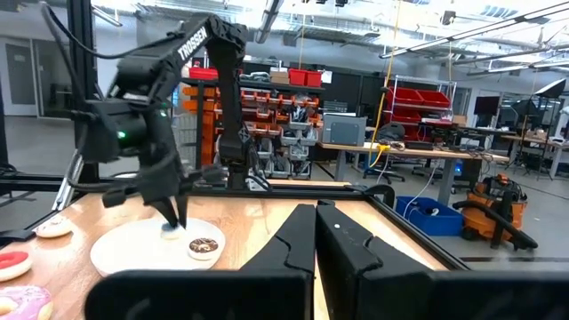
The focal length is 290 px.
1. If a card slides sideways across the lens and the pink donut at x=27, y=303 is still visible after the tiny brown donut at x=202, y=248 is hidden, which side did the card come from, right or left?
Right.
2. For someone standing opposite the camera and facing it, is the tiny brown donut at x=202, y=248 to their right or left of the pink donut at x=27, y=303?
Left.
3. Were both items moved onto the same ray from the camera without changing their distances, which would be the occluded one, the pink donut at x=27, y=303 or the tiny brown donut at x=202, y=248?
The tiny brown donut.
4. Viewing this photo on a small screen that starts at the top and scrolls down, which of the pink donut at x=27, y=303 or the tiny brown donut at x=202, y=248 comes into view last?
The pink donut.
